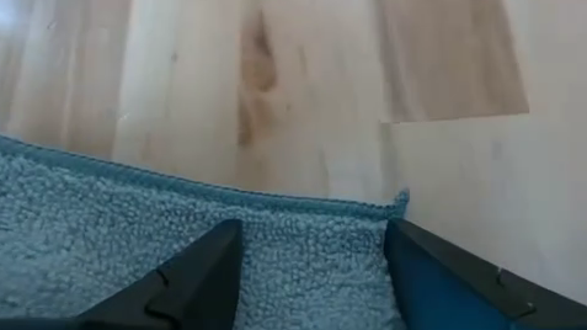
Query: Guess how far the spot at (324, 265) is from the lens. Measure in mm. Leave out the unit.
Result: 106
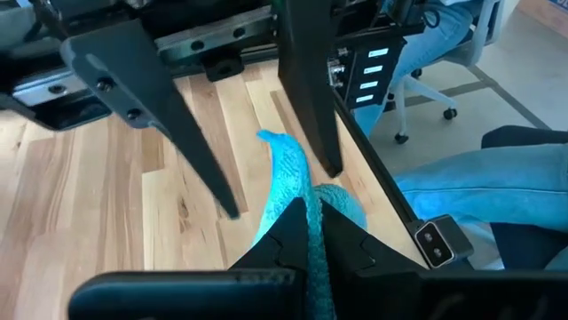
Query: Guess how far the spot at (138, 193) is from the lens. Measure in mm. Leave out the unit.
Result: 390
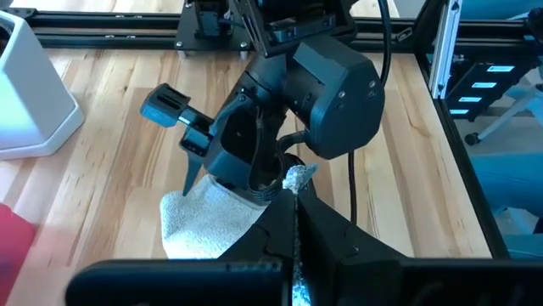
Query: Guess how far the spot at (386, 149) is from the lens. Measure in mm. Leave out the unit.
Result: 396
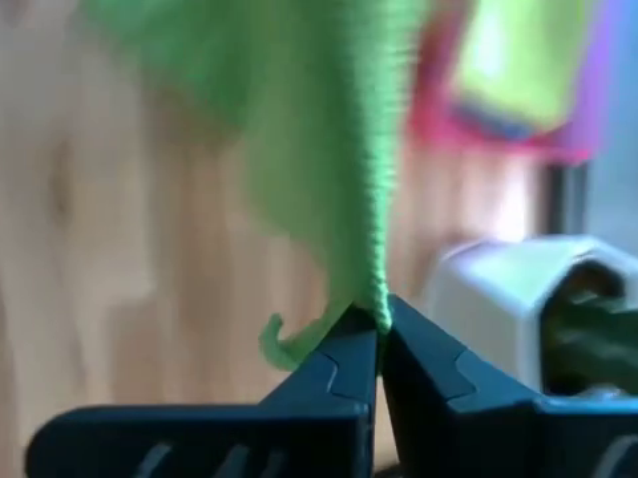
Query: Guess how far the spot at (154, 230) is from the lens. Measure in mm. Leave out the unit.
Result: 311
